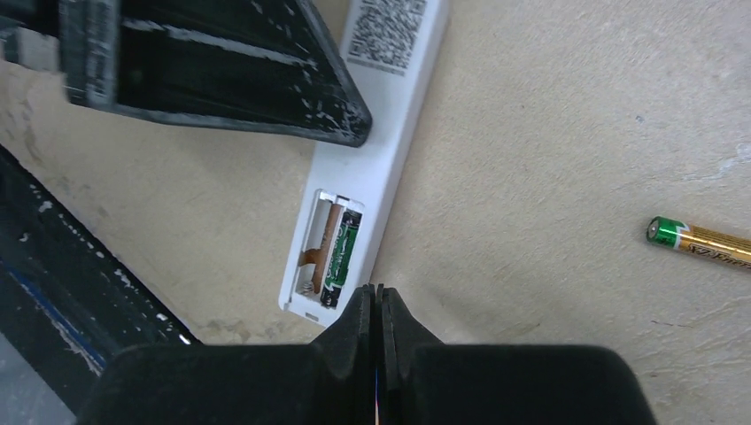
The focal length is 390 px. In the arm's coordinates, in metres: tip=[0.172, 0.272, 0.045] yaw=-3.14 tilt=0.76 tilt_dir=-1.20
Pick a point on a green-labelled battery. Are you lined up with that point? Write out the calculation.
Green-labelled battery: at (337, 269)
Spot straight below the gripper: (401, 266)
Offset right in the picture ≈ -0.025 m
Offset up in the picture ≈ 0.001 m
Picture right, in the arm's axes = (cos(yaw), sin(yaw)) = (cos(-3.14), sin(-3.14)) = (-1.000, -0.002)
Picture up, in the arm's axes = (-sin(yaw), cos(yaw)) = (0.002, -1.000)
Move = offset right * picture right + offset up * picture up = -0.025 * (-1.000, -0.002) + 0.001 * (0.002, -1.000) = (0.025, -0.001) m
New position = tip + move = (0.172, 0.272) + (0.025, -0.001) = (0.197, 0.271) m
Distance to move = sqrt(0.025^2 + (-0.001)^2) = 0.025 m
Lined up (within 0.02 m)? 0.025 >= 0.02, so no
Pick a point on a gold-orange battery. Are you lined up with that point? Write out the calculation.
Gold-orange battery: at (686, 238)
Spot straight below the gripper: (401, 266)
Offset right in the picture ≈ 0.107 m
Offset up in the picture ≈ 0.021 m
Picture right, in the arm's axes = (cos(yaw), sin(yaw)) = (cos(-3.14), sin(-3.14)) = (-1.000, -0.002)
Picture up, in the arm's axes = (-sin(yaw), cos(yaw)) = (0.002, -1.000)
Move = offset right * picture right + offset up * picture up = 0.107 * (-1.000, -0.002) + 0.021 * (0.002, -1.000) = (-0.107, -0.021) m
New position = tip + move = (0.172, 0.272) + (-0.107, -0.021) = (0.065, 0.251) m
Distance to move = sqrt((-0.107)^2 + (-0.021)^2) = 0.109 m
Lined up (within 0.02 m)? 0.109 >= 0.02, so no
